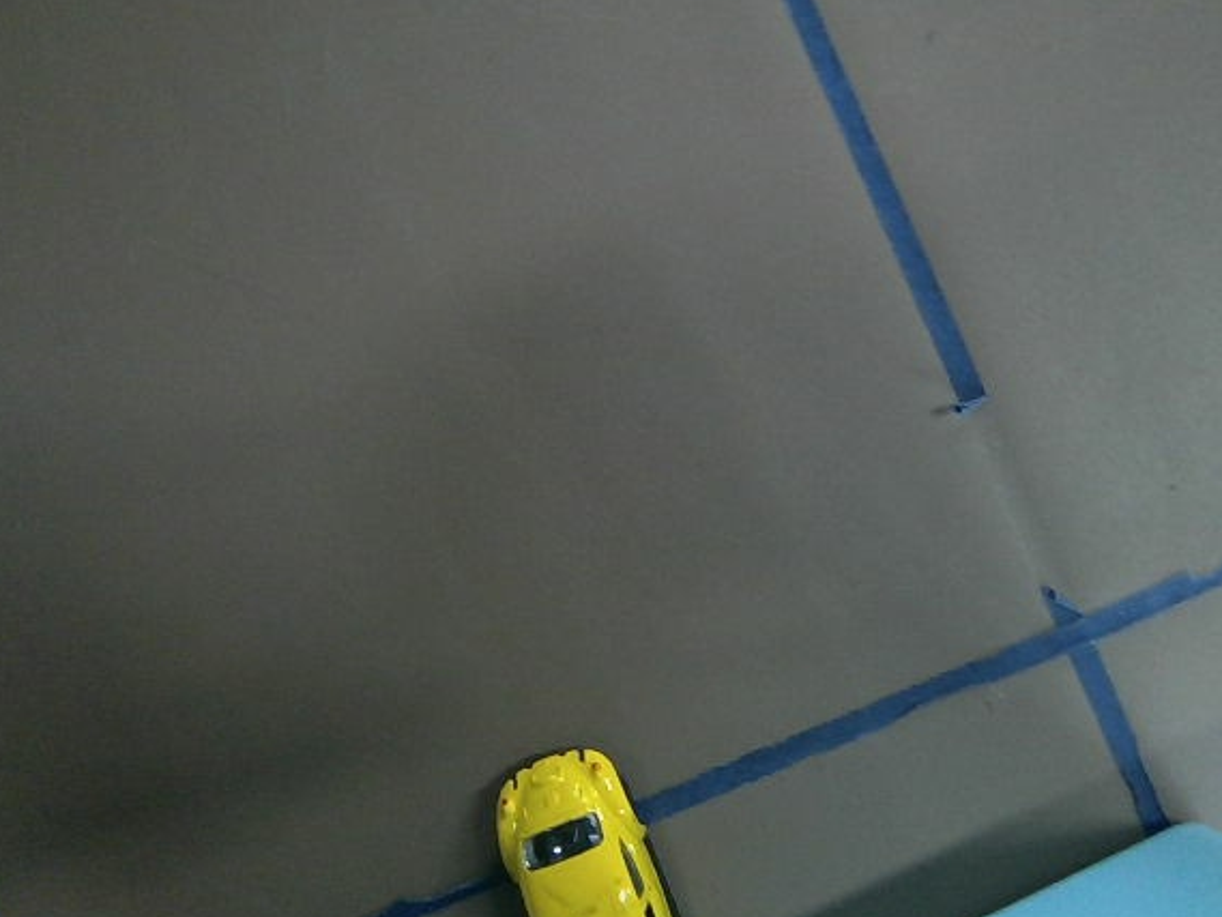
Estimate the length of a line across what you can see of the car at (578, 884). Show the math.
Real size ≈ 4.4 cm
Edge pixels: (526, 907), (651, 854)
Apparent size = √((651 − 526)² + (907 − 854)²) = 136 px
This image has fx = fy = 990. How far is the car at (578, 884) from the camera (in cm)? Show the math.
Depth = focal length × real size / apparent size = 990 × 4.4 / 136 = 32.0 cm
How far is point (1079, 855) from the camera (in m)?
0.349
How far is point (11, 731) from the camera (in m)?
0.351
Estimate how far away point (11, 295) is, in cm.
35.1
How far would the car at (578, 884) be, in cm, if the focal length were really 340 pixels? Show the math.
Depth = focal length × real size / apparent size = 340 × 4.4 / 136 = 11.0 cm
